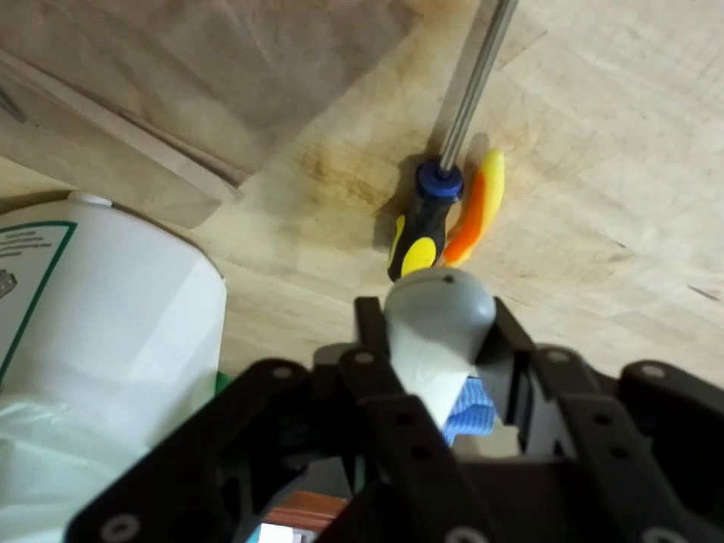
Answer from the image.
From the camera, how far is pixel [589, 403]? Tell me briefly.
105 mm, roughly.

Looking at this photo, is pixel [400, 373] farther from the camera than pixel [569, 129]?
no

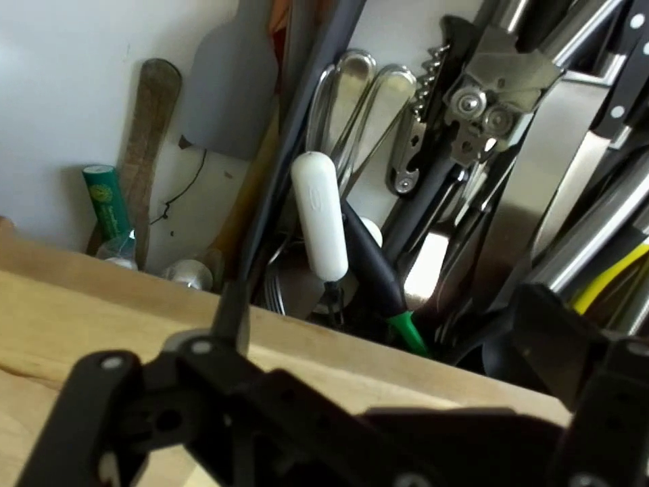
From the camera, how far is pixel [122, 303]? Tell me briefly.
202 mm, roughly.

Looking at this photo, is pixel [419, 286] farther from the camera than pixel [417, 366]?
yes

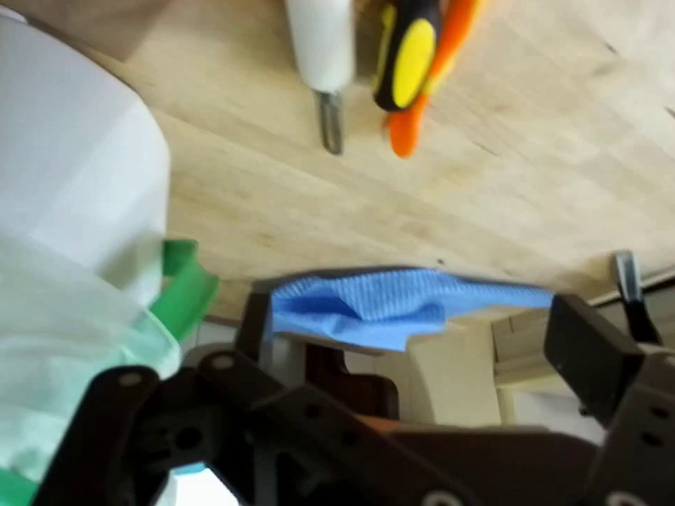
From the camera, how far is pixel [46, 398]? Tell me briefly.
151 mm, roughly.

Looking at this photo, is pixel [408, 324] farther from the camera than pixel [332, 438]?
yes

